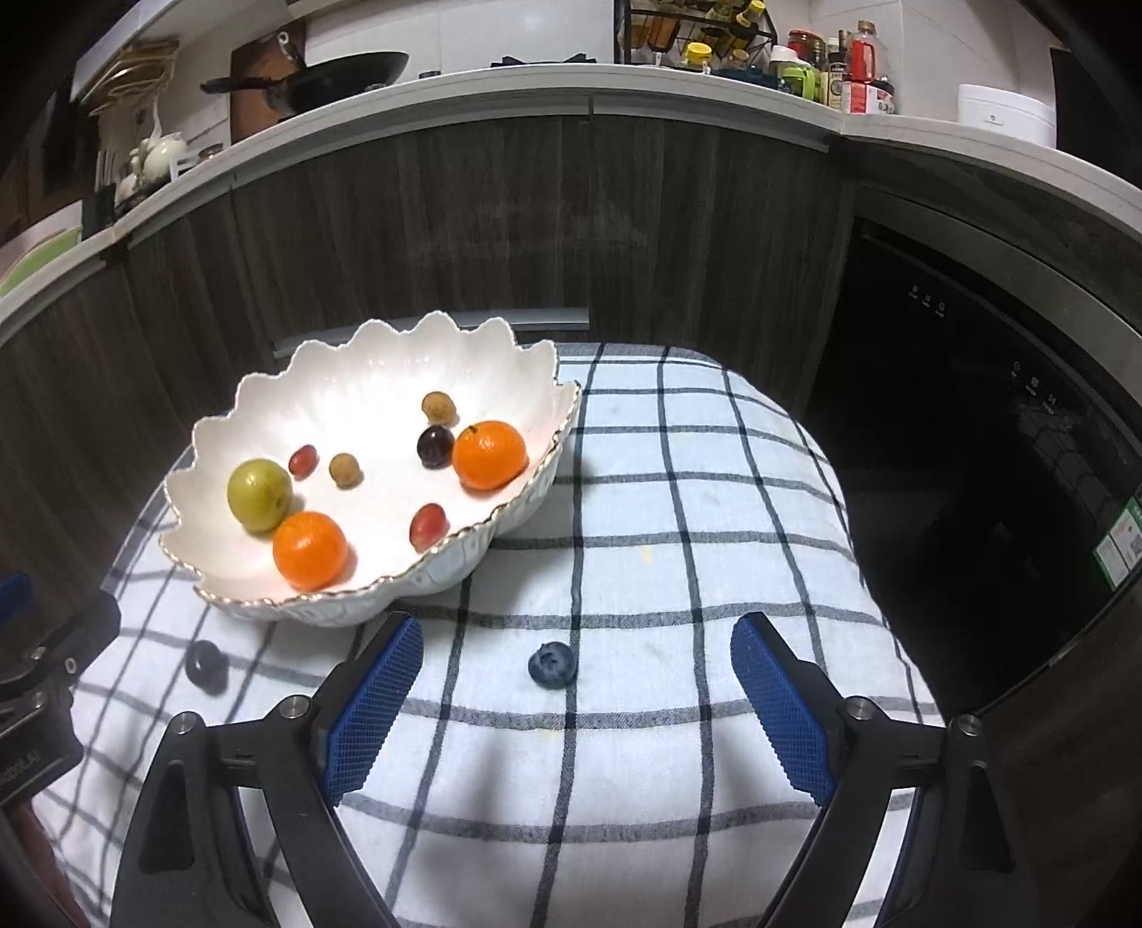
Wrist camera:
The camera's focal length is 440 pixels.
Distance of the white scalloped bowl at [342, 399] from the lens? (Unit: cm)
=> about 33.3cm
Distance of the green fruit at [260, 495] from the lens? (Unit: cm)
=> about 22.3cm
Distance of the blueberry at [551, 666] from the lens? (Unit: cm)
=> about 18.6cm
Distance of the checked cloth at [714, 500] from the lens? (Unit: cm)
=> about 27.3cm
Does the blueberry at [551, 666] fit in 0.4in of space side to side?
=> no
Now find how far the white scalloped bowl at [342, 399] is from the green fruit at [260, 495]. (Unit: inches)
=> about 5.4in
